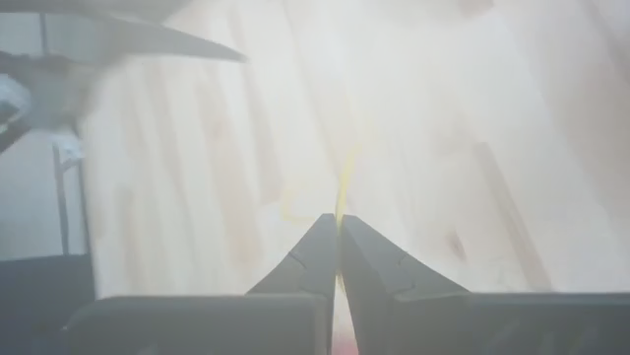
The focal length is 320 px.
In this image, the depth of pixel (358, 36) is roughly 292 millimeters.
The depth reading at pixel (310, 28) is 317 millimeters.
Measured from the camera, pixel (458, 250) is 238 millimeters away.
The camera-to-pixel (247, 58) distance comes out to 350 millimeters.
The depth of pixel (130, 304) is 34 millimeters.
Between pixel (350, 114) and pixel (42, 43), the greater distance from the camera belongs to pixel (350, 114).
